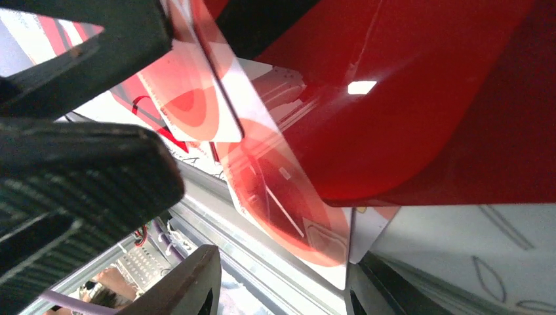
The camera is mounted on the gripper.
* **closer to viewer the spot at 383,152 vs the spot at 200,73:** The spot at 383,152
* **sensor-to-spot at 365,233 distance:** 67 mm
* **sensor-to-spot at 482,264 distance:** 49 mm
* **the spot at 201,54 depth value:** 70 mm
* **the spot at 94,50 distance from viewpoint:** 70 mm
* **depth of the spot at 111,83:** 77 mm
